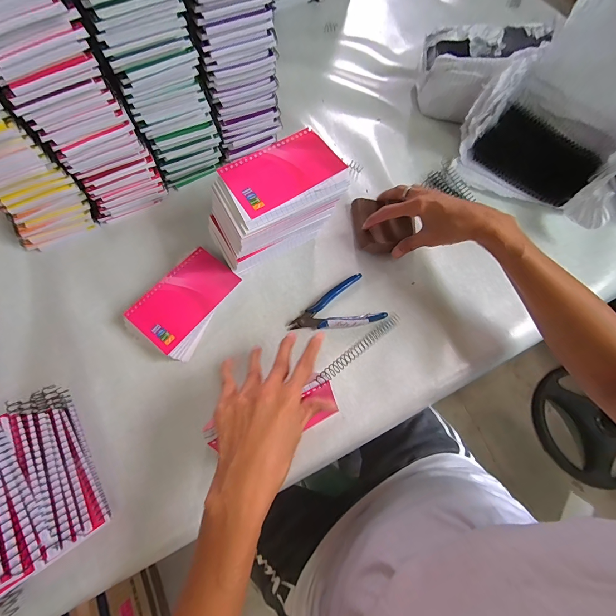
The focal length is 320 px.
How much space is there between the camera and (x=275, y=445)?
26.4cm

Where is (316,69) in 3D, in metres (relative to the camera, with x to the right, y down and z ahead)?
(0.016, -0.459, 0.620)

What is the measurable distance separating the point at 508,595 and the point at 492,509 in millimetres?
175

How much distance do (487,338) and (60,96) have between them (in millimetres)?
557

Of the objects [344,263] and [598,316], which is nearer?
[598,316]

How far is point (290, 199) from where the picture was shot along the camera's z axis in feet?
1.168

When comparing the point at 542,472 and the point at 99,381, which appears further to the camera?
the point at 542,472

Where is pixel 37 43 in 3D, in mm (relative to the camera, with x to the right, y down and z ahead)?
(-240, -235, 286)

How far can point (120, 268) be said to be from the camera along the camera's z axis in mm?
450

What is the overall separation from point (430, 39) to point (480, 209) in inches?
13.09

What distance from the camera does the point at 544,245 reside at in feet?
1.583

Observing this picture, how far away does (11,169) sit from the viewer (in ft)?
1.182

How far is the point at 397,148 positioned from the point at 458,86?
0.116 meters

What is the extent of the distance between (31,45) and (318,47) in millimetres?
540

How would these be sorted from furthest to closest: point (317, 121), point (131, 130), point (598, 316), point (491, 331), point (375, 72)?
point (375, 72), point (317, 121), point (491, 331), point (131, 130), point (598, 316)

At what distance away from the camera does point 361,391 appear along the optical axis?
1.289ft

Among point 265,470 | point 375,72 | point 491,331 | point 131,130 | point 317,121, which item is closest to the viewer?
point 265,470

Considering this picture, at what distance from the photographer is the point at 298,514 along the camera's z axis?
55.7cm

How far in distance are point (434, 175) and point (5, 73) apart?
0.523m

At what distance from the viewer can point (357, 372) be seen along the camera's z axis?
0.401m

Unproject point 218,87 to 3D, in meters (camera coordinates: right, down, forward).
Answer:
(-0.116, -0.283, 0.415)

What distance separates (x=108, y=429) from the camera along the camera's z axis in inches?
14.53

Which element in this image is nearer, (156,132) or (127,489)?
(127,489)
